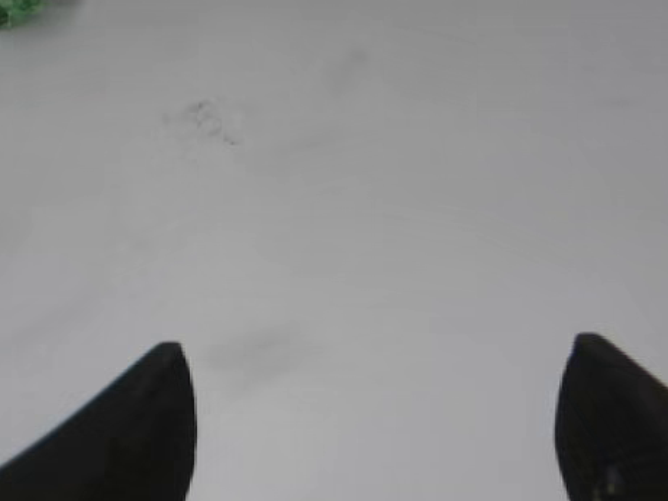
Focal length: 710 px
### Is point (384, 478) farther from the camera than point (390, 225), or is it the other way around?
(A) point (384, 478) (B) point (390, 225)
B

### I'm wondering how far point (171, 378) is from point (390, 225).
(A) 12.4 inches (B) 27.1 inches (C) 18.3 inches
A

### How far away does point (171, 378) sit from the point where this was shot?
(A) 6.0 inches (B) 4.2 inches
B

### Let me know the depth of point (513, 223).
(A) 32.0 inches (B) 15.9 inches
B

### hey which is further back, point (52, 193) or point (396, 327)
(A) point (396, 327) (B) point (52, 193)
B

### Estimate the distance between the camera and point (234, 258).
(A) 16.3 inches (B) 32.1 inches (C) 8.3 inches (D) 4.2 inches
A

